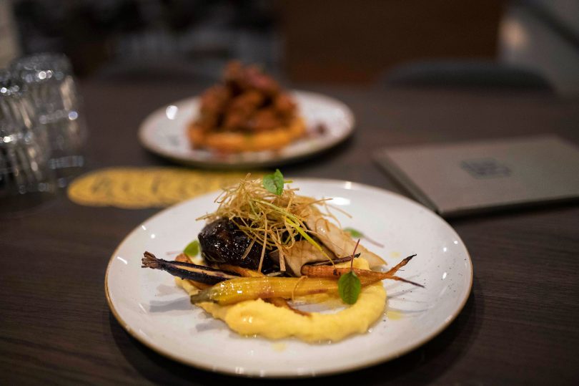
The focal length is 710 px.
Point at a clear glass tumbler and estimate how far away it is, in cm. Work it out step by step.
Position in the image: (55, 109)
Edge pixels: (39, 54), (75, 175)
Size in pixels = √((75 − 39)² + (175 − 54)²) = 126 px
Actual size ≈ 13.8 cm
Distance from the camera = focal length × actual size ÷ size in pixels = 710 × 13.8 ÷ 126 = 77.8 cm
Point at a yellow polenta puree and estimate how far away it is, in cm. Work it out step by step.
Position in the image: (299, 323)
Edge pixels: (200, 306), (380, 314)
Size in pixels = √((380 − 200)² + (314 − 306)²) = 180 px
Actual size ≈ 11.8 cm
Distance from the camera = focal length × actual size ÷ size in pixels = 710 × 11.8 ÷ 180 = 46.5 cm
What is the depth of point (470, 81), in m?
1.080
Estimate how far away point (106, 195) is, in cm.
72.8
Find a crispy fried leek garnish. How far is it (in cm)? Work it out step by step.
Position in the image: (266, 215)
Edge pixels: (217, 198), (324, 253)
Size in pixels = √((324 − 217)² + (253 − 198)²) = 120 px
Actual size ≈ 9.2 cm
Distance from the camera = focal length × actual size ÷ size in pixels = 710 × 9.2 ÷ 120 = 54.4 cm
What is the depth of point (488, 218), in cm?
63.4
